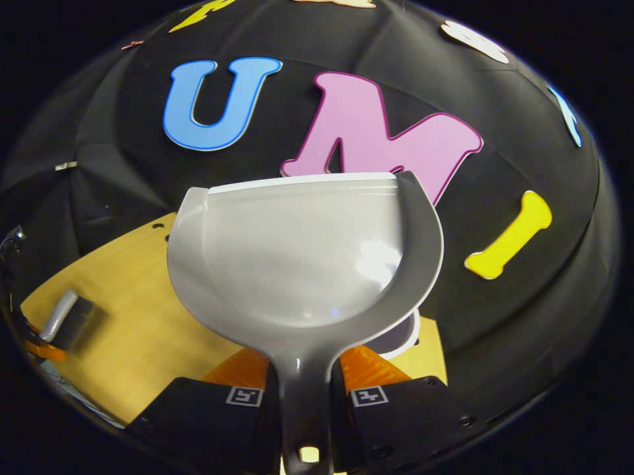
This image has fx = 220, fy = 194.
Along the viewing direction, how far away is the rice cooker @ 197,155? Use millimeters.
no rice cooker in view
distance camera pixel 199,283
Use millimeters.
around 132 millimetres
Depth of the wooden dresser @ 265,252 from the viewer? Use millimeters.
wooden dresser not visible
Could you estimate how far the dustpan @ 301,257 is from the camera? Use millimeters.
around 158 millimetres
